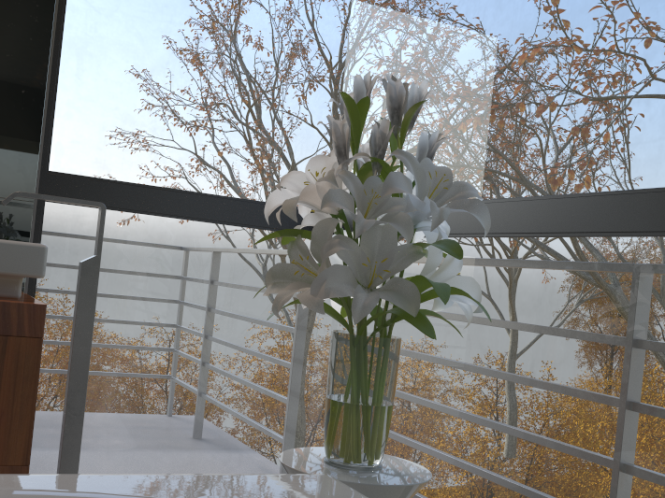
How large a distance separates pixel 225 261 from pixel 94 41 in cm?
156

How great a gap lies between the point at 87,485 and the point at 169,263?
404 centimetres

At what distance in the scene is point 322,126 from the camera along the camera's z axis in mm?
5793

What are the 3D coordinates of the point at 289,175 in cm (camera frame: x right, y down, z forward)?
(-9, -15, 164)

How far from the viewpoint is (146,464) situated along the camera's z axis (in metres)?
7.38

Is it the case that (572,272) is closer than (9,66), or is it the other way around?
(9,66)

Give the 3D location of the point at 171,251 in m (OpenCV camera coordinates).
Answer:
(-1.00, 0.02, 5.13)

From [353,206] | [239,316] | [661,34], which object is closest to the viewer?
[353,206]

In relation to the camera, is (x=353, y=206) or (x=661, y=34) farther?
(x=661, y=34)

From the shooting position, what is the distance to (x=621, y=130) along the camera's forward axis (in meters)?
14.3

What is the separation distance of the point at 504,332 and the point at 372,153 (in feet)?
8.46

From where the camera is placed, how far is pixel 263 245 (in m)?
5.35

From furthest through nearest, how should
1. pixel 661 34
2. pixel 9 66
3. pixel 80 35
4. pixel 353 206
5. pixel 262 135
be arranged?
pixel 262 135, pixel 80 35, pixel 661 34, pixel 9 66, pixel 353 206

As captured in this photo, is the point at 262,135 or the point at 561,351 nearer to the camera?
the point at 561,351

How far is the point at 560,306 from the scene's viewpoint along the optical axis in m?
3.75

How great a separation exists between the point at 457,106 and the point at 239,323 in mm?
16304

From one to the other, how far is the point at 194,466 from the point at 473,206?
649 cm

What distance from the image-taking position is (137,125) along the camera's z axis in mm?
5018

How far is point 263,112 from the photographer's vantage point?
216 inches

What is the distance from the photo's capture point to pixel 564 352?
371cm

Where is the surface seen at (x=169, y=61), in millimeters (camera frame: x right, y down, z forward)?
(-1023, -1180, 5205)

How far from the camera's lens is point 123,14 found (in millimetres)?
5007

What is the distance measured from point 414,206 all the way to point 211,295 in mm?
7112
